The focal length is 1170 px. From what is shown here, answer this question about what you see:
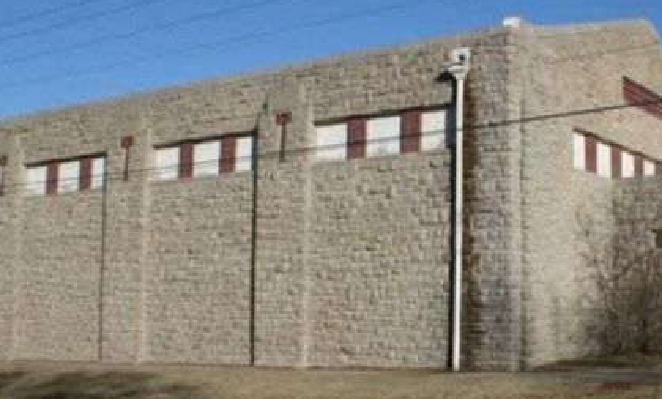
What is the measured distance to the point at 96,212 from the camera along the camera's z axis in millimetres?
36938

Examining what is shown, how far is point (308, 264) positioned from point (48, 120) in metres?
13.6

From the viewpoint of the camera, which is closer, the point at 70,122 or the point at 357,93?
the point at 357,93

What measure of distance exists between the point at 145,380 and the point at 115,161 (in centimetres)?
1082

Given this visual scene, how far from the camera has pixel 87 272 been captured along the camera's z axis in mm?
37013

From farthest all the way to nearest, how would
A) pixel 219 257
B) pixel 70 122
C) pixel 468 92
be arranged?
pixel 70 122 > pixel 219 257 > pixel 468 92

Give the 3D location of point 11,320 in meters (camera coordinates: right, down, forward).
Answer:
(-10.33, 3.94, 39.37)

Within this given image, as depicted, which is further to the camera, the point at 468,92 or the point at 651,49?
the point at 651,49

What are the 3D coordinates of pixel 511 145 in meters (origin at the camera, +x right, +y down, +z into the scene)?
(4.04, -1.20, 25.96)

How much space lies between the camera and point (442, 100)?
2748 cm

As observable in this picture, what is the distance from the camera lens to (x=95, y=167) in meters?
37.4

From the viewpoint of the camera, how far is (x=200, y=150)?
33.6 m

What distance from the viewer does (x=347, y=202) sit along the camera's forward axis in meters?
29.2

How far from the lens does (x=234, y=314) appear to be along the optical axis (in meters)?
31.8

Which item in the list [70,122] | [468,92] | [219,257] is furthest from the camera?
[70,122]

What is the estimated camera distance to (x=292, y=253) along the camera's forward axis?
3025cm

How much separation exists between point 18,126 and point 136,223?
7.98m

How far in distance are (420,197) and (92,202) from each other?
529 inches

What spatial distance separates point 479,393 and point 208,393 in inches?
243

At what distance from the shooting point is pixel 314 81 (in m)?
30.2

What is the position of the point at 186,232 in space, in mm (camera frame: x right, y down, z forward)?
(-4030, 924, 33479)

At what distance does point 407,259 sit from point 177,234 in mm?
8636
